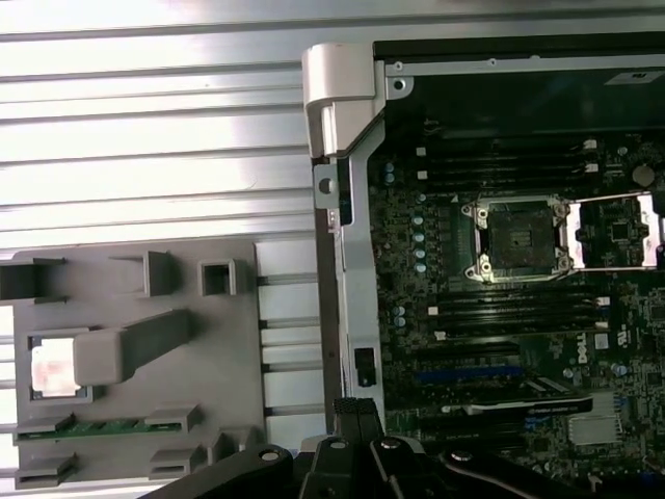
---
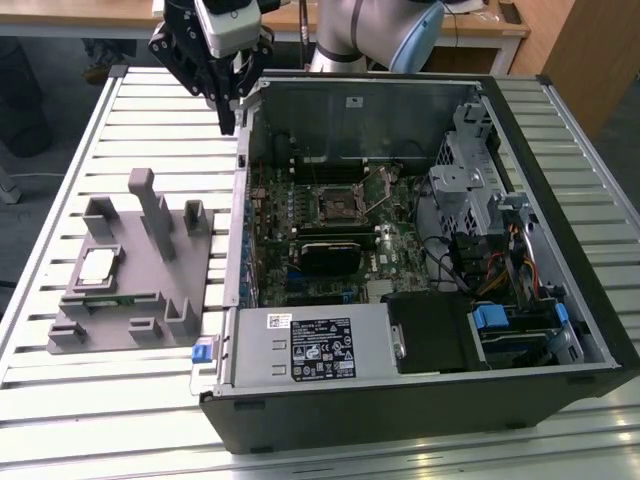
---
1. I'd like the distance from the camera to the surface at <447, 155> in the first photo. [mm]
361
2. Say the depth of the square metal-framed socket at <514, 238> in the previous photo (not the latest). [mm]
361
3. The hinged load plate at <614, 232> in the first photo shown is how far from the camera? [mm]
366
